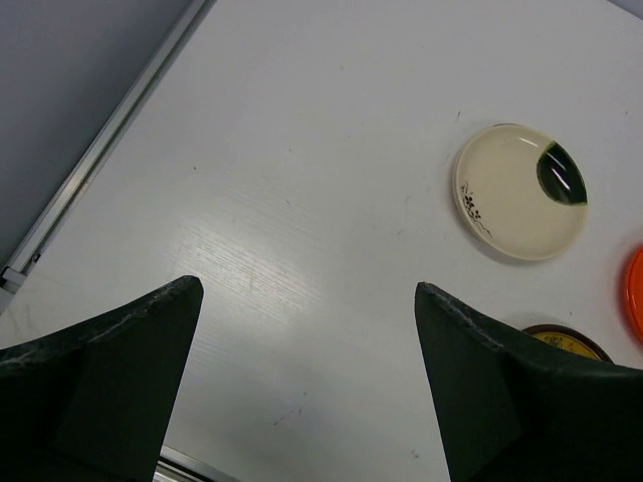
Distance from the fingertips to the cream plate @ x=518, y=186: 365 mm.
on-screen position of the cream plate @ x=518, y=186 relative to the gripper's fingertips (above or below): Above.
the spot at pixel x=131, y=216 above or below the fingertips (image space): Above.
